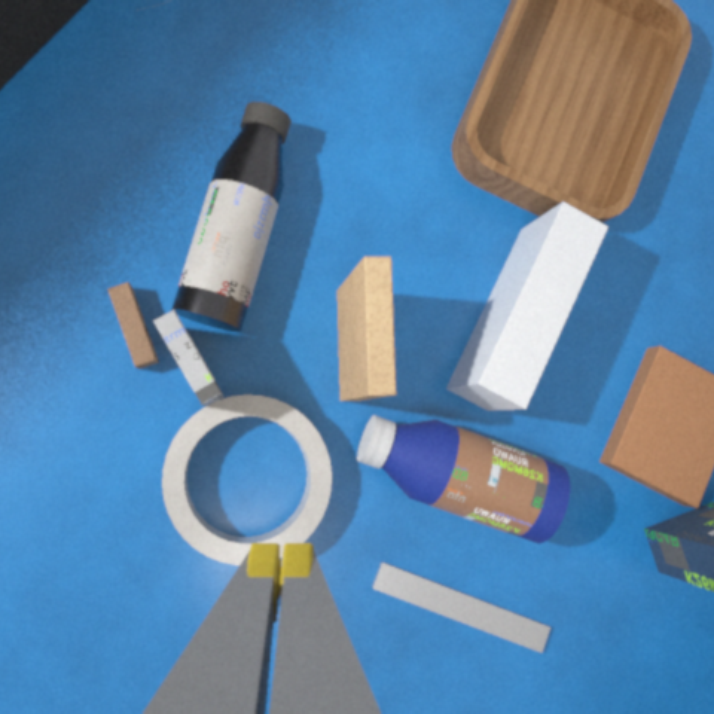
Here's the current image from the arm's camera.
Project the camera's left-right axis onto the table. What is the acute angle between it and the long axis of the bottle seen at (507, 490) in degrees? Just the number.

19

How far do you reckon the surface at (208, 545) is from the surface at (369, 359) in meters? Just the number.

0.15

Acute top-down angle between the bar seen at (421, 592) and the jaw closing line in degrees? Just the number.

22

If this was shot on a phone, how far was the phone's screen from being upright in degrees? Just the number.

78

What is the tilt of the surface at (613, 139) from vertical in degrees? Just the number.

90

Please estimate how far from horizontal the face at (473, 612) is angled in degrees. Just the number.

0

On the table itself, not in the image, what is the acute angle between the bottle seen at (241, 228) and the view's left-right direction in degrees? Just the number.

75

